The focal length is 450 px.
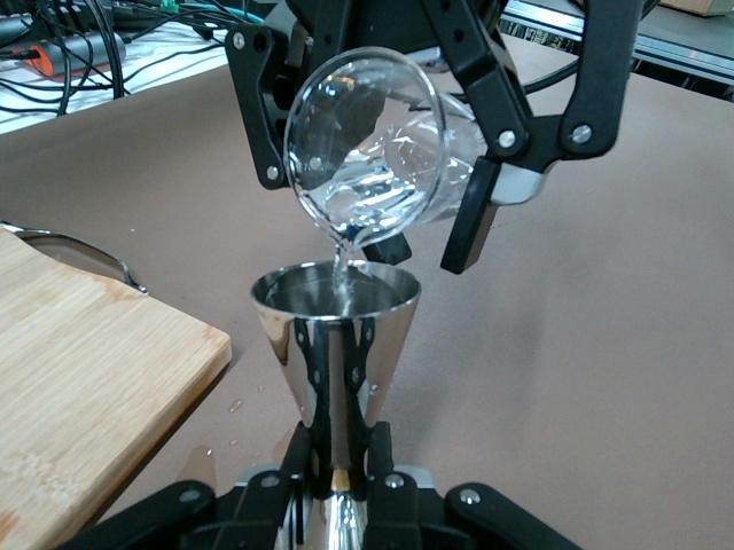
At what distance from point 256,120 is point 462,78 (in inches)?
3.10

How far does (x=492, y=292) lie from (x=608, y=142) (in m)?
0.194

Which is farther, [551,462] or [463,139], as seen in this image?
[551,462]

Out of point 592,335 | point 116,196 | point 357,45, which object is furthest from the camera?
point 116,196

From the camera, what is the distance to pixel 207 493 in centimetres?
11.2

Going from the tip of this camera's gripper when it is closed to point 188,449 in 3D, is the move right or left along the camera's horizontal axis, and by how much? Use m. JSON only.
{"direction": "left", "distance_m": 0.074}

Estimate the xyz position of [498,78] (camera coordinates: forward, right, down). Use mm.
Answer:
(145, 42, -66)

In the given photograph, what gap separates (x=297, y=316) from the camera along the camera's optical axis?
10.2 centimetres

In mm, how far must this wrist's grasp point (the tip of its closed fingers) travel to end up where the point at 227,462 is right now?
70

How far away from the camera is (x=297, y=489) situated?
0.409 feet

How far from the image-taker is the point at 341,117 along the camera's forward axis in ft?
0.445

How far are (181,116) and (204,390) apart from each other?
33.0 centimetres

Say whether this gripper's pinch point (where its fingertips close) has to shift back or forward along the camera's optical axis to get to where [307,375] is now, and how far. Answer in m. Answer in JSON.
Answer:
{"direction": "back", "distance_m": 0.055}

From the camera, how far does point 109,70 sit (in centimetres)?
49.2

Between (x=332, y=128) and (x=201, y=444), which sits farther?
(x=201, y=444)

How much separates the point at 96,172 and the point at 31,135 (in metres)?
0.082

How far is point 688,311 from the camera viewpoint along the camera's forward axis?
0.349 metres

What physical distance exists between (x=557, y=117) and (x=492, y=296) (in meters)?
0.189

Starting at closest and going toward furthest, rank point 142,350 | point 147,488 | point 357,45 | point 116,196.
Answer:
point 357,45 < point 147,488 < point 142,350 < point 116,196

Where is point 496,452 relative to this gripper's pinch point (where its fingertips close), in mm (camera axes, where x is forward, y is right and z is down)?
(66, 75, 27)

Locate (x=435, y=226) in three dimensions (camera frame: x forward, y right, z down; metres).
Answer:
(0.377, 0.054, -0.045)

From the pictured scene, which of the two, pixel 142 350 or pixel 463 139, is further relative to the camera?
pixel 142 350

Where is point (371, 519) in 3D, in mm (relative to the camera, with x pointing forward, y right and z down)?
(96, 0, 52)

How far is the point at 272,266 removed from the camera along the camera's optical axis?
0.305 metres

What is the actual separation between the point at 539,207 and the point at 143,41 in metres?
0.545

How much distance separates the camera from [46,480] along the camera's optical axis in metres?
0.167

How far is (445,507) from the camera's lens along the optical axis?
0.364 feet
